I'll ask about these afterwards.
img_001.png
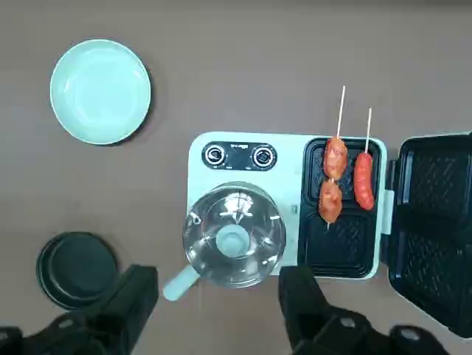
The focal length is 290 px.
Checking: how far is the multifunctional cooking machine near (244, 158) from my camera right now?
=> 50.9 cm
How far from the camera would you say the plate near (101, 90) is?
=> 55.8 cm
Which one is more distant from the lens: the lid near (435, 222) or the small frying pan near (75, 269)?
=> The small frying pan
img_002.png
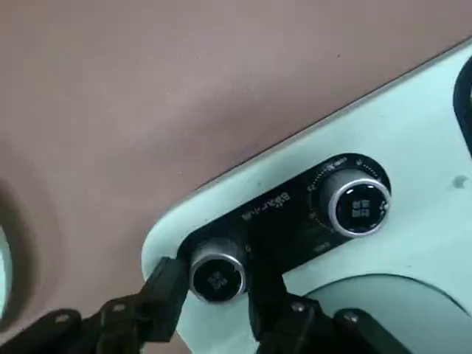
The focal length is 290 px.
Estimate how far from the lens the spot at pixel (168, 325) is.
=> 10.7 cm
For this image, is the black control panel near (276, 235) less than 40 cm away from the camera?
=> Yep
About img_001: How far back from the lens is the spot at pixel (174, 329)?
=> 59.0 cm
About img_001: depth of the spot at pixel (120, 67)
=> 55.3 cm
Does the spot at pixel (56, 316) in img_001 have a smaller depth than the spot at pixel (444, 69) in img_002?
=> Nope
